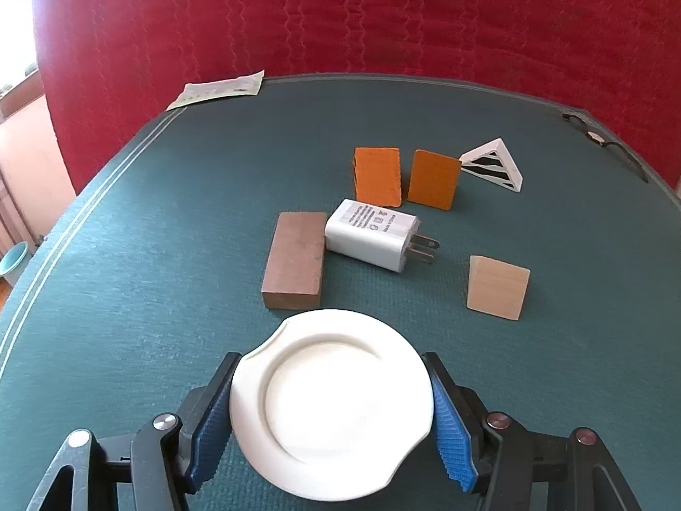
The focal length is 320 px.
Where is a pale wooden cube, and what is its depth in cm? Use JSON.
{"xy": [497, 288], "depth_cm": 14.4}
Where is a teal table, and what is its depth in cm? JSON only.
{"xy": [124, 272], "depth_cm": 17.2}
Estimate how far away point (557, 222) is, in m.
0.196
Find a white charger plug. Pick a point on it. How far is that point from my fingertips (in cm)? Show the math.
Where the fingertips would meet: at (334, 357), depth: about 13.1 cm
White charger plug: at (374, 241), depth: about 15.5 cm
Forward = object depth - fingertip depth = 15.5 - 13.1 = 2.4 cm
Right of the fingertips: about 1.9 cm
Down from the fingertips: about -5.0 cm
Total distance = sqrt(forward^2 + right^2 + down^2) = sqrt(2.4^2 + 1.9^2 + (-5.0)^2) = 5.9 cm
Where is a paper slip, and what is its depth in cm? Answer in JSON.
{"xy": [221, 90], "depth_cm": 39.7}
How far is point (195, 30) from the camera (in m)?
0.396
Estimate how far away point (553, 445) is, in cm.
6.3
